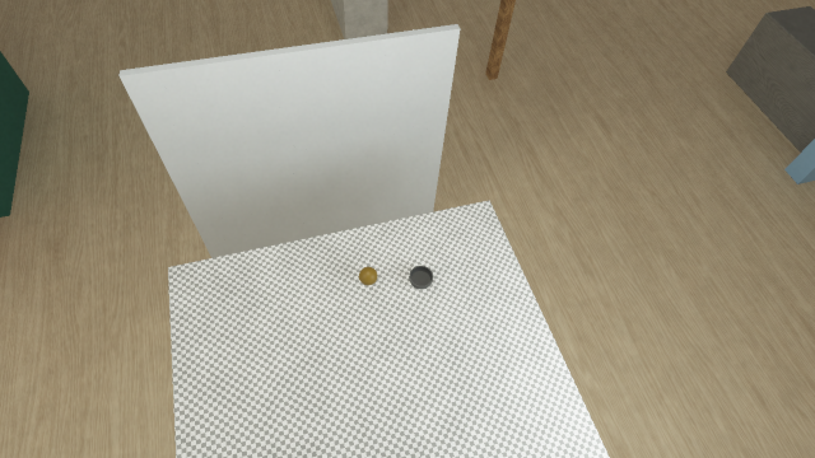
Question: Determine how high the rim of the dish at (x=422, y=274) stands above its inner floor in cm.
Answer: 1.6

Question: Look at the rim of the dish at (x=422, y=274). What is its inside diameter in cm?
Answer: 4.9

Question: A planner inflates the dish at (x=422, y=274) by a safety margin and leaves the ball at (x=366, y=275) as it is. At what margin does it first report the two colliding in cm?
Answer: 7.2

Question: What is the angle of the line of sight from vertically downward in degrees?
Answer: 34

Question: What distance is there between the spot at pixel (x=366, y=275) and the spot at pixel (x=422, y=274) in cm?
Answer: 13.6

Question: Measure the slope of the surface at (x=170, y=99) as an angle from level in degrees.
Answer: 90

